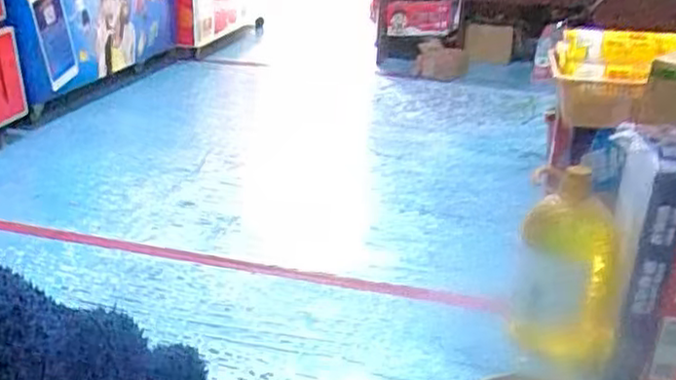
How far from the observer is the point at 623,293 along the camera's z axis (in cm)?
125.4

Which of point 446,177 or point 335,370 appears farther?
point 446,177

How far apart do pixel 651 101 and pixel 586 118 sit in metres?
0.59

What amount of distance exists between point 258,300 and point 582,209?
2.125 ft

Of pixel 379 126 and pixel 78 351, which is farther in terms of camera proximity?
pixel 379 126

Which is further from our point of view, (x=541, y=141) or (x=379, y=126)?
(x=379, y=126)

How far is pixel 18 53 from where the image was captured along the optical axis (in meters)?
2.54

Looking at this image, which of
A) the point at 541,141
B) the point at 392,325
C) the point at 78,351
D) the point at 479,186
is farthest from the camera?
the point at 541,141

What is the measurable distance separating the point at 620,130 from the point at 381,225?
0.69 m

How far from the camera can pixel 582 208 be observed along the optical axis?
133.0cm

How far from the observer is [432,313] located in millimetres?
1440

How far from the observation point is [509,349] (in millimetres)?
1329

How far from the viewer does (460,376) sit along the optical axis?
127.2 centimetres

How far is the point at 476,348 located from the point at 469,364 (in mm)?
47

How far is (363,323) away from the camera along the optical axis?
139.3 centimetres

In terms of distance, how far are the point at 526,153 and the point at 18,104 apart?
1830 mm

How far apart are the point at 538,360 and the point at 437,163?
42.32 inches

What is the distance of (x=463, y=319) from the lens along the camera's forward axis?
1.42 m

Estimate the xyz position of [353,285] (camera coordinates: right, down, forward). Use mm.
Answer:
(30, 214, 1558)

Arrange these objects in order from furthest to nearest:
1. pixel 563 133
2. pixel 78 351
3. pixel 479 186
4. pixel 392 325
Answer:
1. pixel 479 186
2. pixel 563 133
3. pixel 392 325
4. pixel 78 351

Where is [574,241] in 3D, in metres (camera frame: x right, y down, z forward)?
(0.428, 0.098, 1.339)

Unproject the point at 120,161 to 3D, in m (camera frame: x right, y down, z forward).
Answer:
(-0.749, -0.097, 2.334)

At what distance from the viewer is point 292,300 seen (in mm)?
1445
